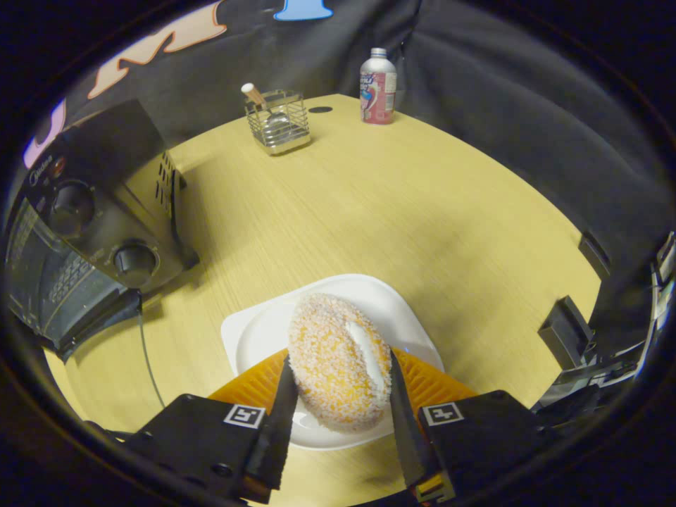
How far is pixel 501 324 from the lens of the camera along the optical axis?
162 mm

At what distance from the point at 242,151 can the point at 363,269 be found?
0.960 ft

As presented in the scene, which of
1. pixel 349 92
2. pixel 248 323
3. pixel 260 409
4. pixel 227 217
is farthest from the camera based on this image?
pixel 349 92

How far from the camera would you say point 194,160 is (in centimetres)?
31.7

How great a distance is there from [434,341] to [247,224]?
0.213m

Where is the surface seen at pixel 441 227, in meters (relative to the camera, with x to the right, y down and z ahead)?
(0.107, -0.032, 0.222)

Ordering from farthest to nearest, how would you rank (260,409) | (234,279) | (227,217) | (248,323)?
(227,217)
(234,279)
(248,323)
(260,409)

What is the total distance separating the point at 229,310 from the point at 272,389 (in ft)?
0.352

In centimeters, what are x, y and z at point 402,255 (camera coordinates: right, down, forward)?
(5.8, 0.2, 20.2)

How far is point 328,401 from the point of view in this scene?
87 mm

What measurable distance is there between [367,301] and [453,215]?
15.2 cm

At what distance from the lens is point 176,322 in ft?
0.531

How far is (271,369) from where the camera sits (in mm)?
105

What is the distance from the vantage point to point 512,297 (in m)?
0.177

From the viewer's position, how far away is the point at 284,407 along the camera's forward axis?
73mm

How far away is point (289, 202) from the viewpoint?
23.9 cm

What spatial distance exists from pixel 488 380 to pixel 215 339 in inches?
9.16

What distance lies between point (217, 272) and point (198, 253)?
39 millimetres

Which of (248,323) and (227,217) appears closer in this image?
(248,323)

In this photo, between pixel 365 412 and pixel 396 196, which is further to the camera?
pixel 396 196

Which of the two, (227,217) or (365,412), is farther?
(227,217)

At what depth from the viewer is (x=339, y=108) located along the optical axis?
0.415 metres

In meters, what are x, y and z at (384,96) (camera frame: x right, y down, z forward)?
(0.075, -0.307, 0.299)
